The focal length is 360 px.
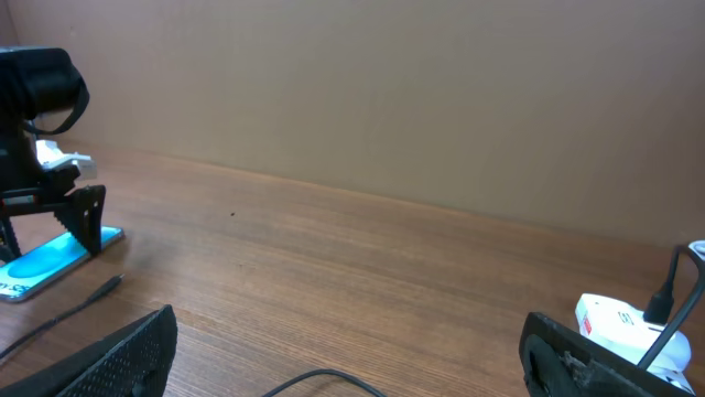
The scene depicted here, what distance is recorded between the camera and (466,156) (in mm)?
581

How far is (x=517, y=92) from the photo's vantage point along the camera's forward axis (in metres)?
0.522

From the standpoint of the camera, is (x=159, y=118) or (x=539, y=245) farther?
(x=159, y=118)

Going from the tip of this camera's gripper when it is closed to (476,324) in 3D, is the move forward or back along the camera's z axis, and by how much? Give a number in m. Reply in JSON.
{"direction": "forward", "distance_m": 0.271}

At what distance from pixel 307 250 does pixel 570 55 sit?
44.5cm

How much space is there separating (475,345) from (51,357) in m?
0.376

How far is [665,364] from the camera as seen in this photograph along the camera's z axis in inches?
11.02

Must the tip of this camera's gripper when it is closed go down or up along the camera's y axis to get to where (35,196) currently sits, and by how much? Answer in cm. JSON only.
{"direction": "up", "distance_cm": 3.5}

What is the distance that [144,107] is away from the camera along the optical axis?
0.743m

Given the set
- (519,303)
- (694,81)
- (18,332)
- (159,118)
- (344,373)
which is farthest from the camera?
(159,118)

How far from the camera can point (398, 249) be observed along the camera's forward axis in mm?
490

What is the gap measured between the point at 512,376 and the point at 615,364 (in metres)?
0.290

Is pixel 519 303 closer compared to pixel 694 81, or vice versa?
pixel 519 303

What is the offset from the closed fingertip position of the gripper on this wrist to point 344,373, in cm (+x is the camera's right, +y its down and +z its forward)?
(-0.4, 11.5, 20.8)

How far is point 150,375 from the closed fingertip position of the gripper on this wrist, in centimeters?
4.8

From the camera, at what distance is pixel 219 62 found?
0.651 m

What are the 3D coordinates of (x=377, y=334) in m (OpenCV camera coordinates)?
(0.027, 0.133, 0.346)

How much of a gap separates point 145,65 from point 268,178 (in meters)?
0.333

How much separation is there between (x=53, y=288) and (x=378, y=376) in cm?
35.5

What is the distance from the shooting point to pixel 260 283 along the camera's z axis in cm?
40.6

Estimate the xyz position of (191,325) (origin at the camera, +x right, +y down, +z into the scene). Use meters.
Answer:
(-0.152, 0.123, 0.341)

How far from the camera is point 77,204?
36.8 centimetres

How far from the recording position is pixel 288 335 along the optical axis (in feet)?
1.110

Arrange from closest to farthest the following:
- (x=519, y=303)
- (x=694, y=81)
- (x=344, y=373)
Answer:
1. (x=344, y=373)
2. (x=519, y=303)
3. (x=694, y=81)

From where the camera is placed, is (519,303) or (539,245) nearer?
(519,303)

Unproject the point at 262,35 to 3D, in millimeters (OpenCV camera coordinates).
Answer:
(-147, -275, 607)

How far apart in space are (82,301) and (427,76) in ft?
1.733
